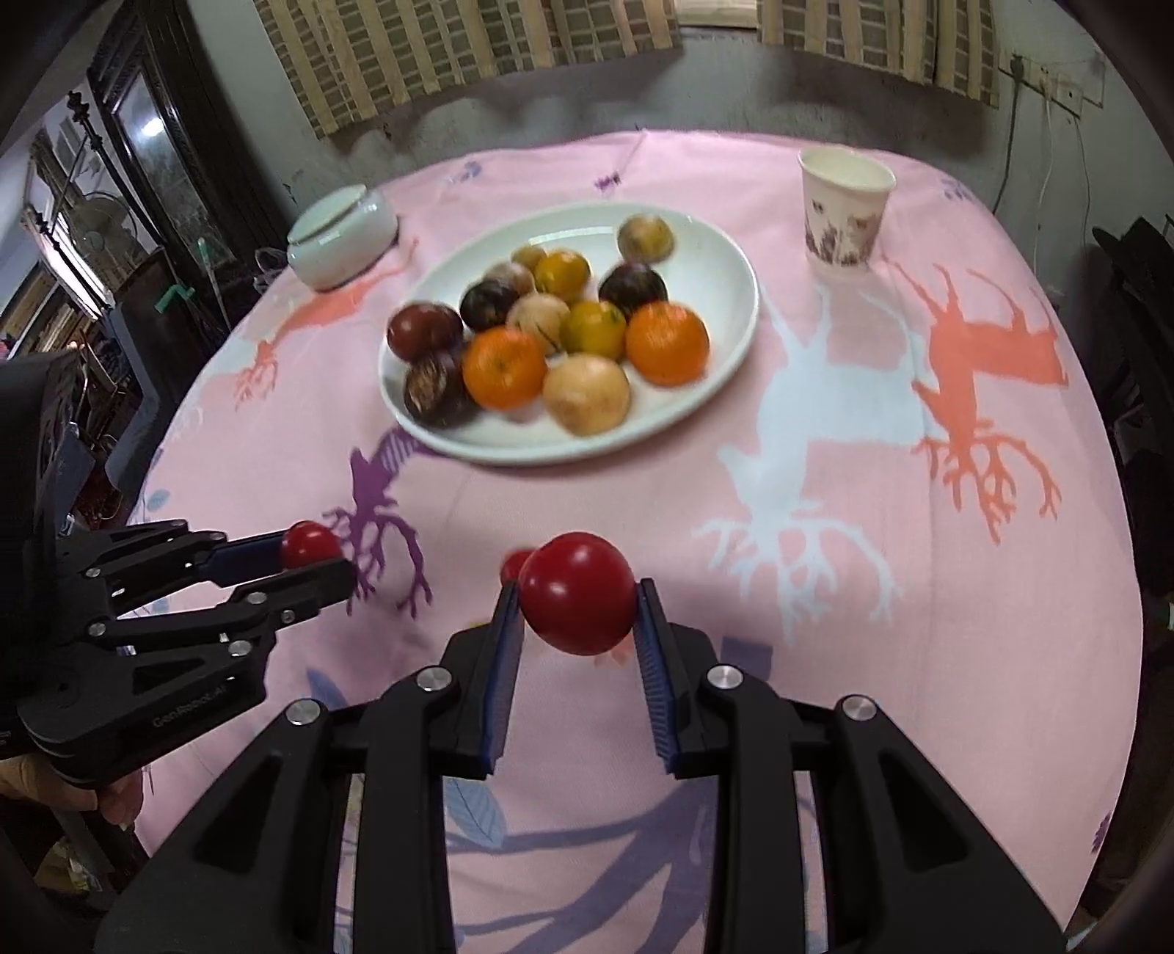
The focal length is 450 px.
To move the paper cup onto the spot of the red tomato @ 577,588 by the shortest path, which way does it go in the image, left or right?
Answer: Left
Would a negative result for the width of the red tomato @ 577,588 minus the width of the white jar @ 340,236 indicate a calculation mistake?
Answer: No
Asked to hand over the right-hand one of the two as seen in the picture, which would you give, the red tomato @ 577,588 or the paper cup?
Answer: The paper cup
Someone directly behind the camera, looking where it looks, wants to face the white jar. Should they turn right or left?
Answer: Left
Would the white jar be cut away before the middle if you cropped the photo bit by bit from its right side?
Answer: No
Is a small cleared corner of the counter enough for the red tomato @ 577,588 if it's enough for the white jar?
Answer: Yes
